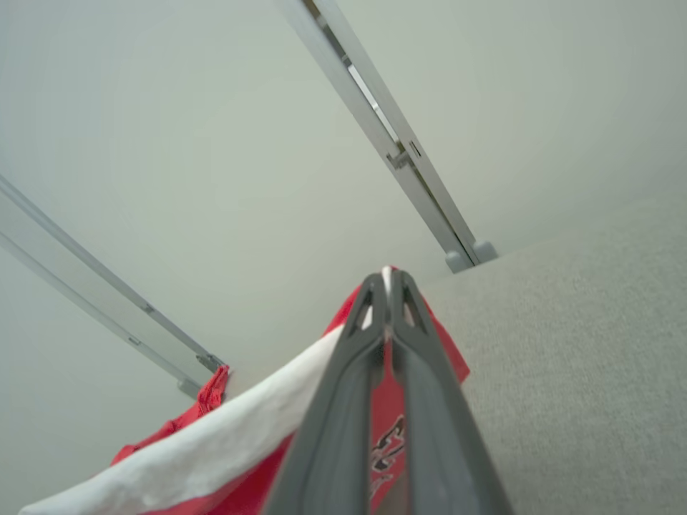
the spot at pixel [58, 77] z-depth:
31.8 inches.
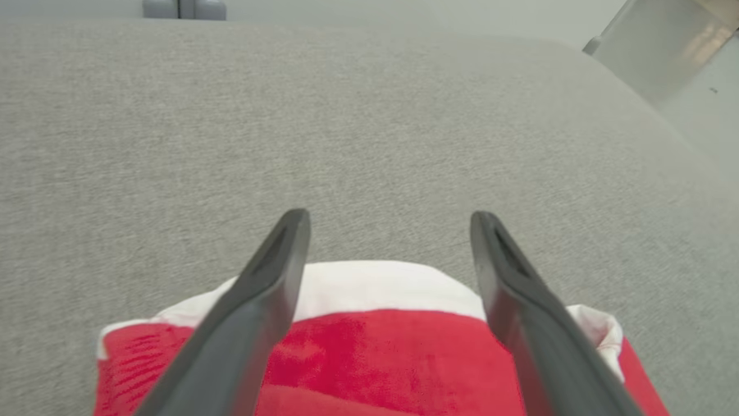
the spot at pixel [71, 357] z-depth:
5.8 inches.
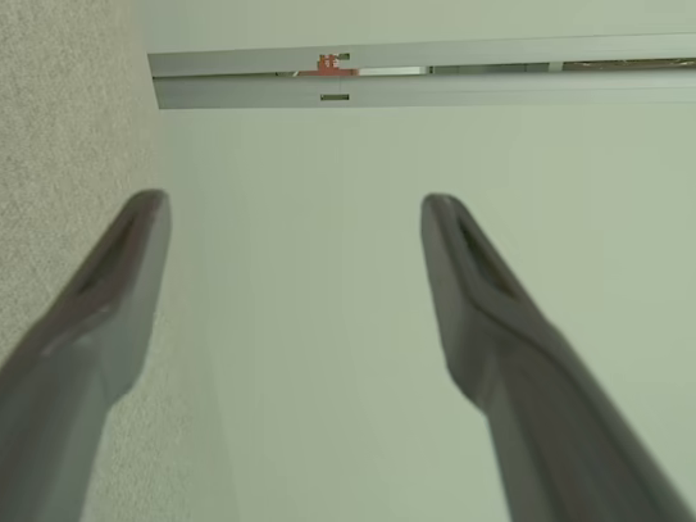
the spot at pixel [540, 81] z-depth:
28.8 inches.
